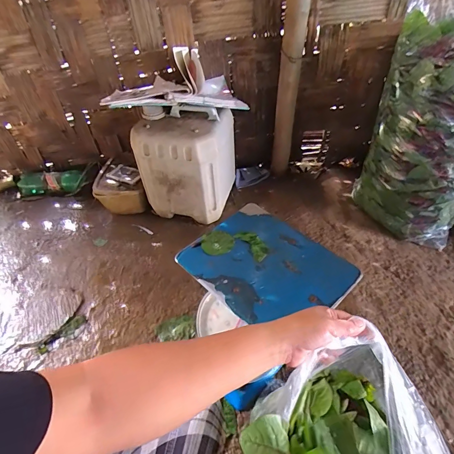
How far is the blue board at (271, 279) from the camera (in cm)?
63.9
